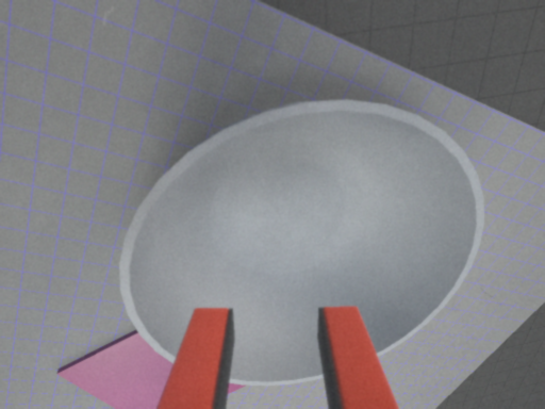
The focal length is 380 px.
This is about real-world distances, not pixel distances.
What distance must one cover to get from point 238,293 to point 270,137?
7.9cm

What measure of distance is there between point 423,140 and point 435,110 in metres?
0.05

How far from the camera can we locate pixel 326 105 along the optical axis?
104mm

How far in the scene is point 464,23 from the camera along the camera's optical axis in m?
0.14

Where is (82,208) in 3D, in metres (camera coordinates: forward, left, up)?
(0.156, 0.078, -0.002)

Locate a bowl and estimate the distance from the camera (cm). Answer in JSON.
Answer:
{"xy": [303, 233], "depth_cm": 18.0}

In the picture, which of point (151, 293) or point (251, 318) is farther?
point (251, 318)

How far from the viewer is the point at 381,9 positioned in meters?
0.14

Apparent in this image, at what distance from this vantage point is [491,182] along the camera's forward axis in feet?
0.62

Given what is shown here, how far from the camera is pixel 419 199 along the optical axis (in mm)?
157

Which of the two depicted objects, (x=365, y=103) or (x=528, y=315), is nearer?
(x=365, y=103)

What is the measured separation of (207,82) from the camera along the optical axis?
138 mm

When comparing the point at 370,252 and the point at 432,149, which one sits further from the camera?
the point at 370,252

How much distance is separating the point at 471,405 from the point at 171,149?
33.5 centimetres

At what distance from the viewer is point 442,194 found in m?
0.15

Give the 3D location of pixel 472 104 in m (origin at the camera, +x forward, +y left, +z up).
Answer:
(0.163, -0.085, 0.043)

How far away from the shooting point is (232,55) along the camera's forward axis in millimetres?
135

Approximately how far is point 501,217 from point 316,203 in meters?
0.11
